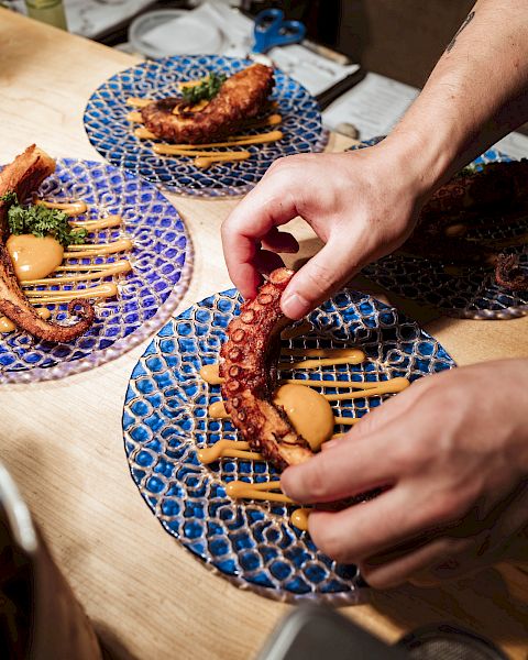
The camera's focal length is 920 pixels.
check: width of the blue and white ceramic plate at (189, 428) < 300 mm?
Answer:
yes
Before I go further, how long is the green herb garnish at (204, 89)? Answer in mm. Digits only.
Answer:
51
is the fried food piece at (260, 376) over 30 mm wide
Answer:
yes
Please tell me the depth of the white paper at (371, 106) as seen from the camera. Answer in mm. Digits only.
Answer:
1207
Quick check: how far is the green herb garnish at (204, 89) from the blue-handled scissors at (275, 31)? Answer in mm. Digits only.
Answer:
320
